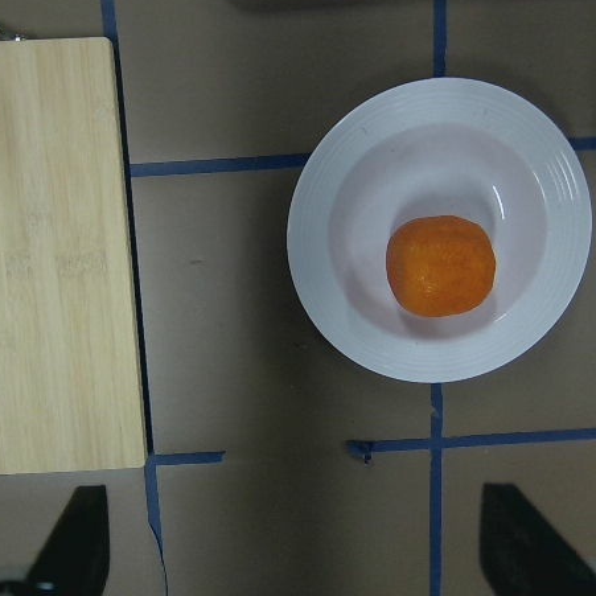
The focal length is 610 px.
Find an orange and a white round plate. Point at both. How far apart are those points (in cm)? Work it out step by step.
Orange: at (442, 262), depth ≈ 41.1 cm
White round plate: at (459, 147), depth ≈ 44.9 cm
Offset in the image plane ≈ 8.9 cm
Depth offset = 44.9 - 41.1 = 3.8 cm
Distance = sqrt(offset in the image plane^2 + depth offset^2) = sqrt(8.9^2 + 3.8^2) = 9.7 cm
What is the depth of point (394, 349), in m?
0.469
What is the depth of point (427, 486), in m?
0.520
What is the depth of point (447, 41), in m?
0.451
